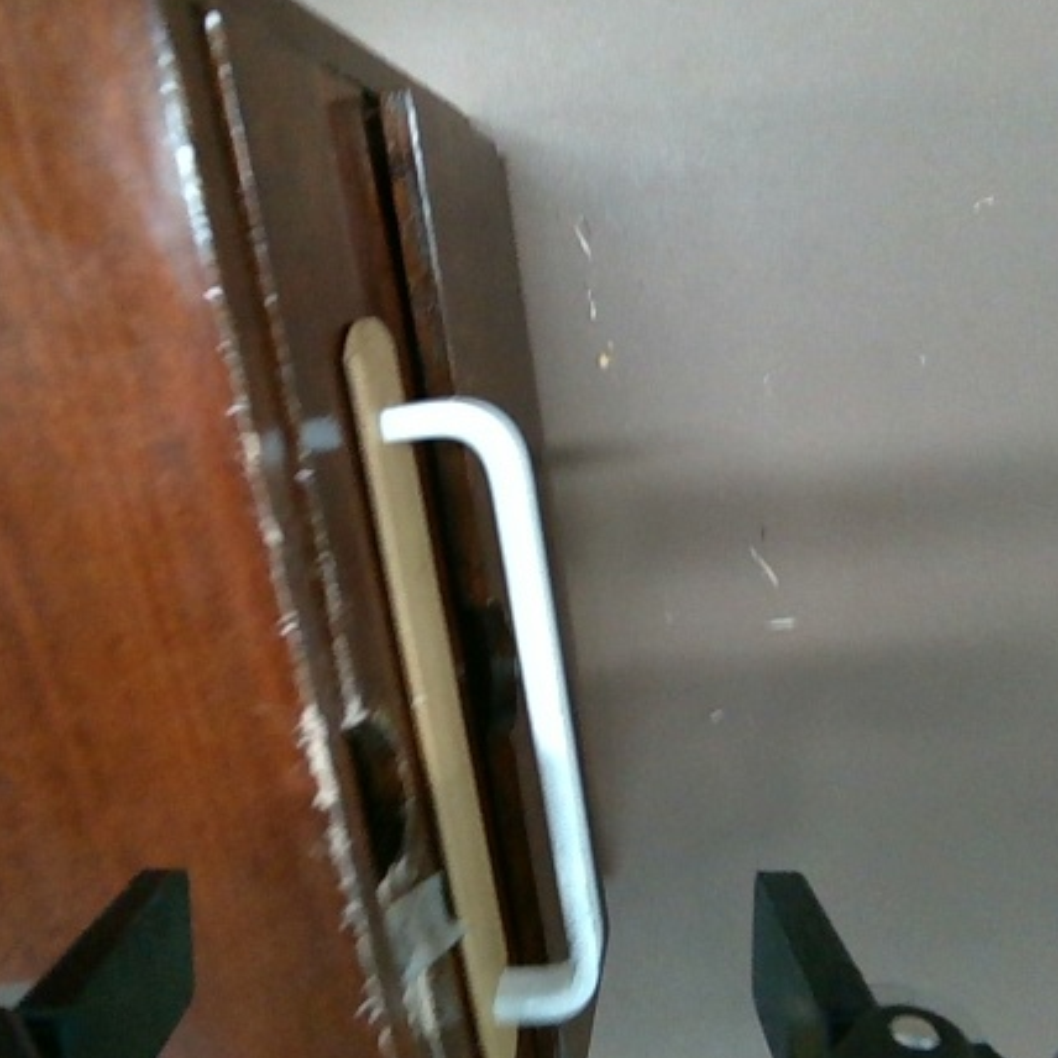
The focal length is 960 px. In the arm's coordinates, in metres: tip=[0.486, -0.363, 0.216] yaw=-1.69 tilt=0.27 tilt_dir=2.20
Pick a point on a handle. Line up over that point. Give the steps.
Handle: at (540, 698)
Where the gripper would land: (547, 716)
Error right in the picture ≈ -0.001 m
Error up in the picture ≈ 0.004 m
Picture right, in the arm's axes = (cos(yaw), sin(yaw)) = (cos(-1.69), sin(-1.69)) = (-0.119, -0.993)
Picture up, in the arm's axes = (-sin(yaw), cos(yaw)) = (0.993, -0.119)
Move = error right × picture right + error up × picture up = -0.001 × (-0.119, -0.993) + 0.004 × (0.993, -0.119) = (0.004, 0.001) m
New position = tip + move = (0.486, -0.363) + (0.004, 0.001) = (0.490, -0.362) m
Length of the move = √(0.004² + 0.001²) = 0.004 m
Lined up to begin with (within 0.02 m)? 0.004 < 0.02, so yes
